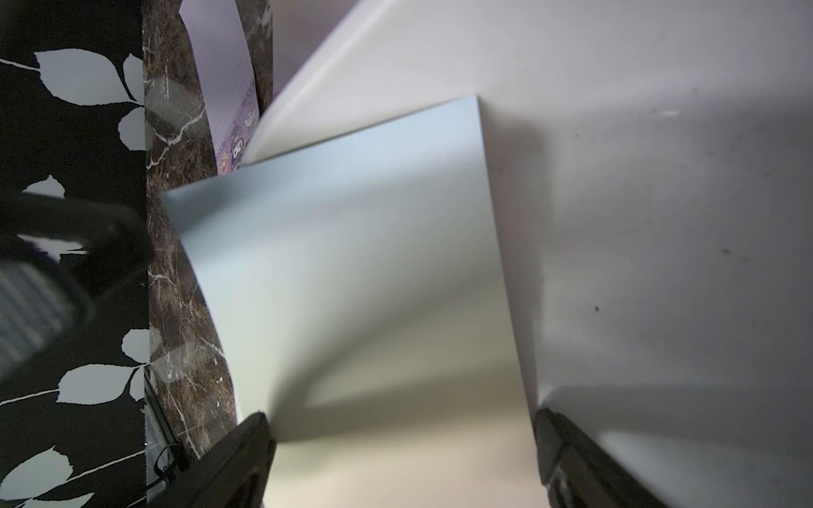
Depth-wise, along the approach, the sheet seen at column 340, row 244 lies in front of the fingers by 10 mm.
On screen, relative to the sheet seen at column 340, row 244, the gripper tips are lower.
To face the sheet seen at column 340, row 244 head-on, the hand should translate 18 mm to the left and 56 mm up.
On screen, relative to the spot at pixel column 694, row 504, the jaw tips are higher.
